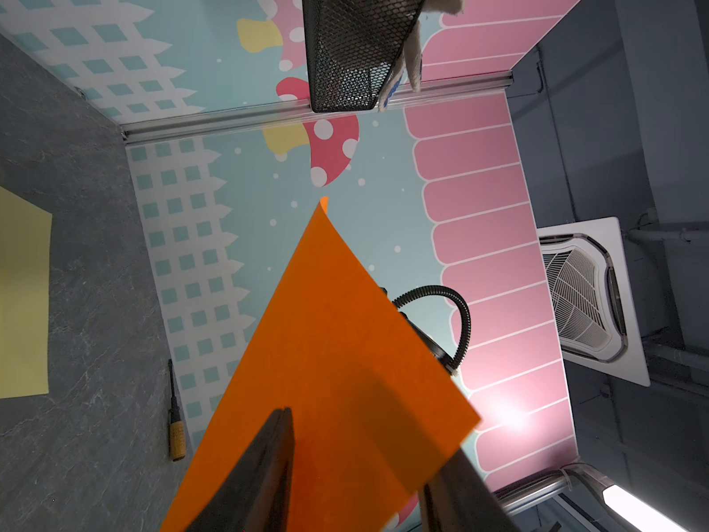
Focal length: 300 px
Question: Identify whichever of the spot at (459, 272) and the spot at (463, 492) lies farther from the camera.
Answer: It's the spot at (459, 272).

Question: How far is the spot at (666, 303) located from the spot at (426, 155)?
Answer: roughly 77.1 inches

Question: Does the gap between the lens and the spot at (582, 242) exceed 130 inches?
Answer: No.

